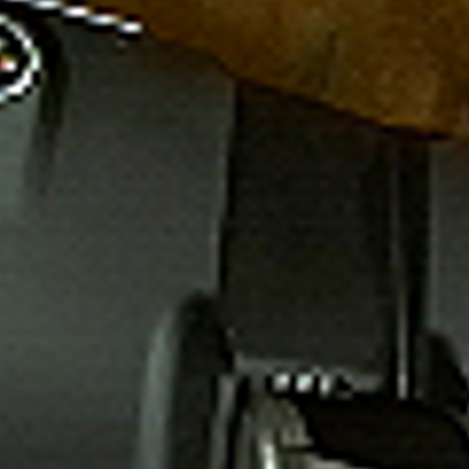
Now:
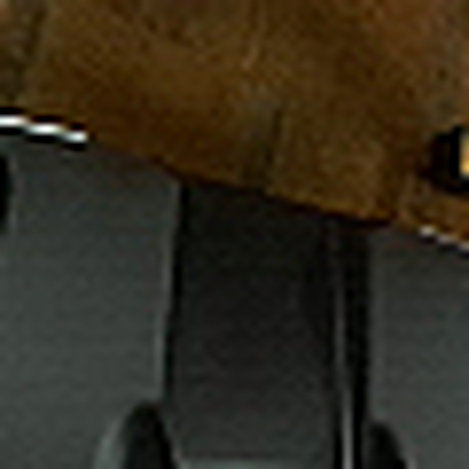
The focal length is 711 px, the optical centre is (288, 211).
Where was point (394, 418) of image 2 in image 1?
[451, 329]
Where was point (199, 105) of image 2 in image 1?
[252, 26]
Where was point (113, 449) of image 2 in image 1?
[168, 336]
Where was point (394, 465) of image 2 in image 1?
[449, 369]
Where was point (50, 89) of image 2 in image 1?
[104, 4]
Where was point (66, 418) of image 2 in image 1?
[122, 302]
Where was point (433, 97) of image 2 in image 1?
out of view
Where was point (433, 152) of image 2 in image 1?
out of view
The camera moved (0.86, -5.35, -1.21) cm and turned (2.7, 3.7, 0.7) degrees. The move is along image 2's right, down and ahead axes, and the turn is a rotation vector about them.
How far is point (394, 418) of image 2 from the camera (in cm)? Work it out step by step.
Same point in image 1: (451, 329)
Lens distortion: small
With the camera's turn undone = (451, 329) rotated by (-2.7, -3.7, -0.7) degrees = (406, 360)
Shift in y = 360 − 418 = -58 px
Pixels from centre = 360 − 211 = 149 px
Depth = (focal length × move down − pixels from centre × move ahead) ÷ shift = (711 × (-5.35) − 149 × (-1.21)) ÷ (-58) = (-3803.85 − (-180.29)) ÷ (-58) = -3623.56 ÷ (-58) = 62.5 cm
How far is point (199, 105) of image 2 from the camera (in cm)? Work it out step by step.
Same point in image 1: (252, 26)
Lens distortion: small
With the camera's turn undone = (252, 26) rotated by (-2.7, -3.7, -0.7) degrees = (204, 61)
Shift in y = 61 − 105 = -44 px
Pixels from centre = 61 − 211 = -150 px
Depth = (focal length × move down − pixels from centre × move ahead) ÷ shift = (711 × (-5.35) − (-150) × (-1.21)) ÷ (-44) = (-3803.85 − 181.5) ÷ (-44) = -3985.35 ÷ (-44) = 90.6 cm
